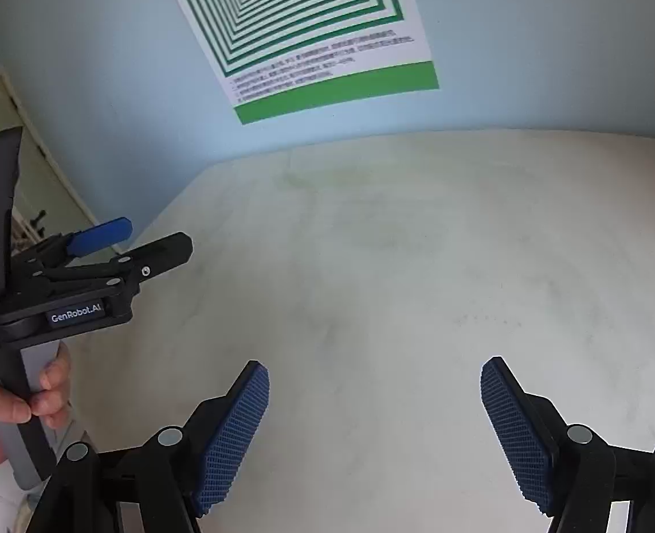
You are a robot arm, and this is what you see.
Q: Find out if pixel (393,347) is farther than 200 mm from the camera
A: Yes
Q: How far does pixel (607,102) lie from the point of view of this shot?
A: From the viewpoint of this photo, pixel (607,102) is 353 mm away.
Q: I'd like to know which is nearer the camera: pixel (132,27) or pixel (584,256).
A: Measured from the camera, the closer of pixel (132,27) and pixel (584,256) is pixel (584,256).
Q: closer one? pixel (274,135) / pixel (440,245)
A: Of pixel (274,135) and pixel (440,245), the lower depth value goes to pixel (440,245).
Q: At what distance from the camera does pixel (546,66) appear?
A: In this image, the depth of pixel (546,66) is roughly 377 mm.
